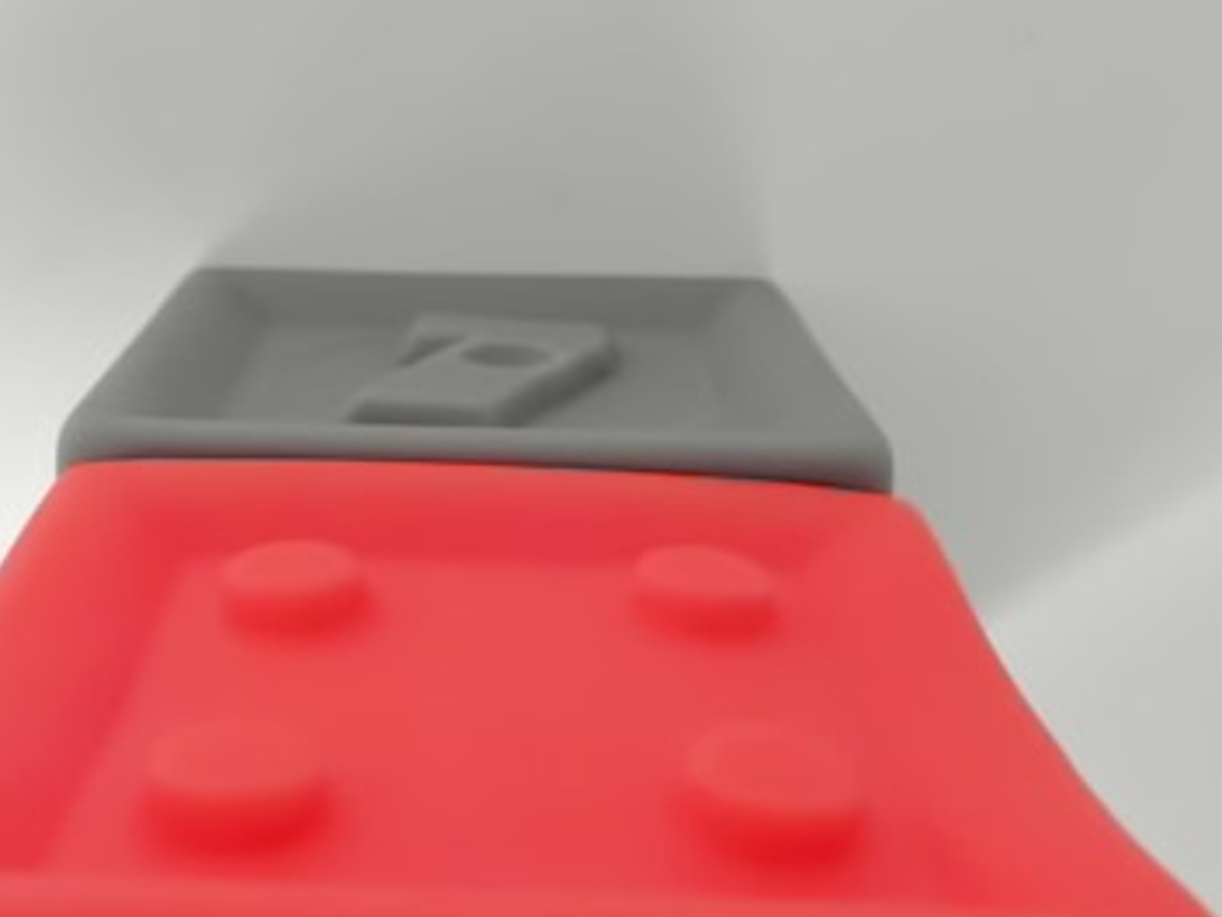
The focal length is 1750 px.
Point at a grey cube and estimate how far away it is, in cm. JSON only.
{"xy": [262, 362], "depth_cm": 14.0}
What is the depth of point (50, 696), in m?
0.079
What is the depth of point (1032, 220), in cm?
16.0
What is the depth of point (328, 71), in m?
0.157
